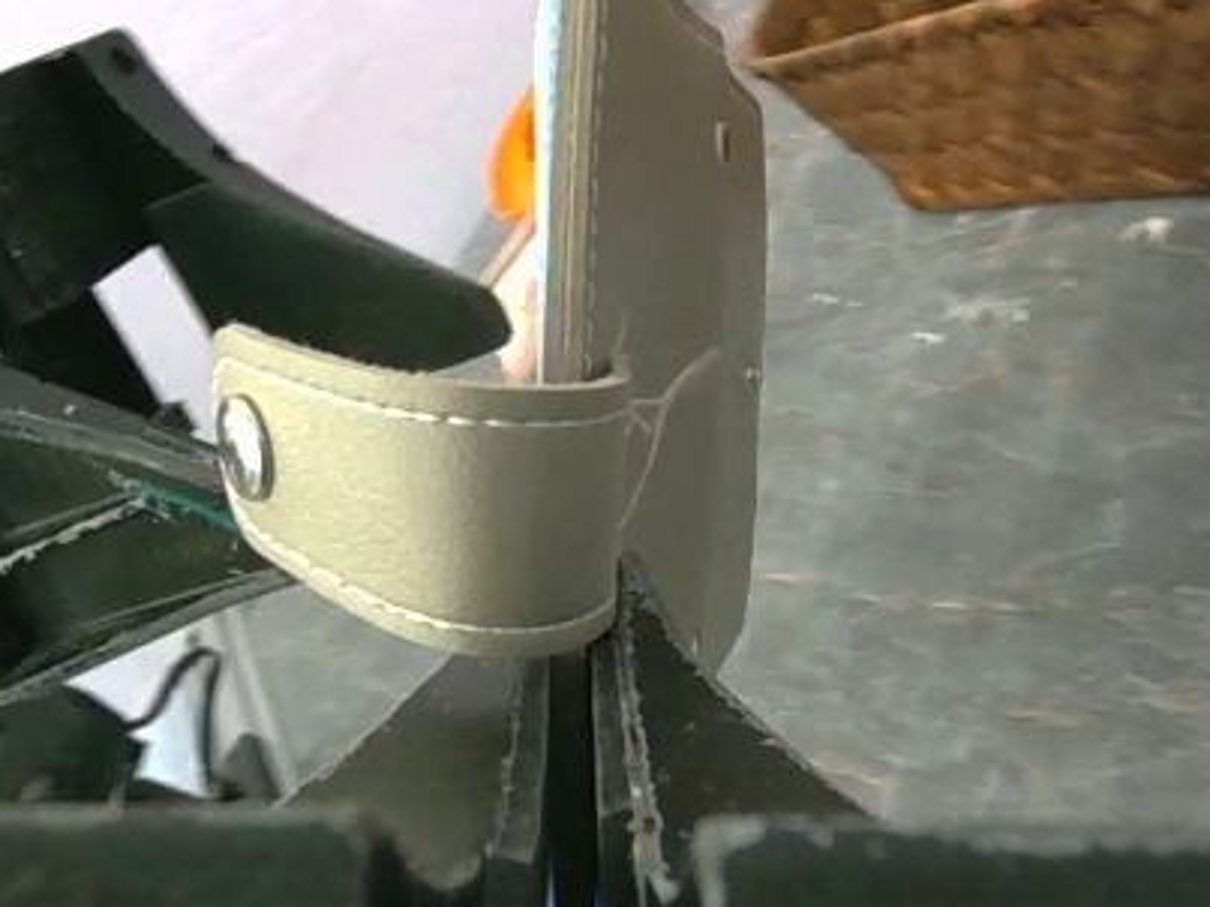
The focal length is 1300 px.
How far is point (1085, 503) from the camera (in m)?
0.31
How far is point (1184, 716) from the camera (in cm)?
26.0
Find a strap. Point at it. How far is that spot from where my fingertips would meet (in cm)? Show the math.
Where the fingertips would meet: at (577, 577), depth ≈ 15.0 cm
Strap: at (424, 488), depth ≈ 9.8 cm
Forward = object depth − fingertip depth = 9.8 − 15.0 = -5.2 cm
Right of the fingertips ≈ -1.1 cm
Down from the fingertips ≈ -1.2 cm
Total distance = √(forward² + right² + down²) = √((-5.2)² + (-1.1)² + (-1.2)²) = 5.4 cm
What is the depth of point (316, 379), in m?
0.10
